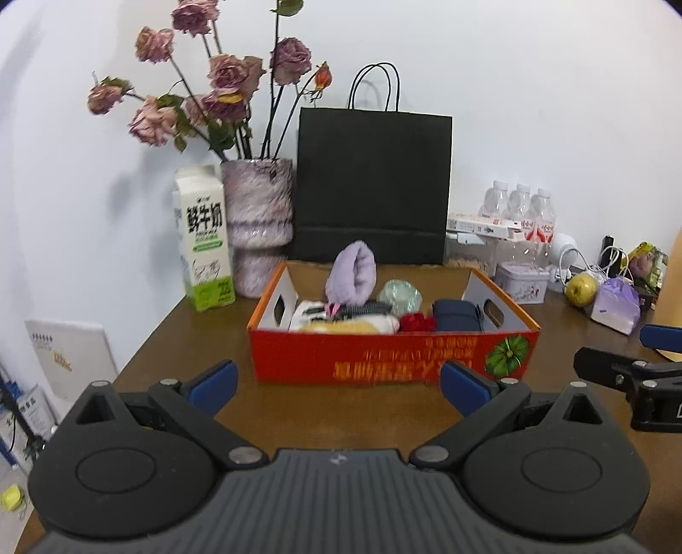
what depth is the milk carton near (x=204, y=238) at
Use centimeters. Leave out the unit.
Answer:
46.4
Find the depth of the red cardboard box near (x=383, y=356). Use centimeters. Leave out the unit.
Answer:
31.7
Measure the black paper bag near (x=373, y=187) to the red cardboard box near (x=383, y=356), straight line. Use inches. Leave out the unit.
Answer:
11.3
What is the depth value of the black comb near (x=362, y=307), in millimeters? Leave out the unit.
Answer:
396
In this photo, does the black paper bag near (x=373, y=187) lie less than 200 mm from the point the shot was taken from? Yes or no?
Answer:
no
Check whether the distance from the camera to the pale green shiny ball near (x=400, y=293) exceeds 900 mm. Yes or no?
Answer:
no
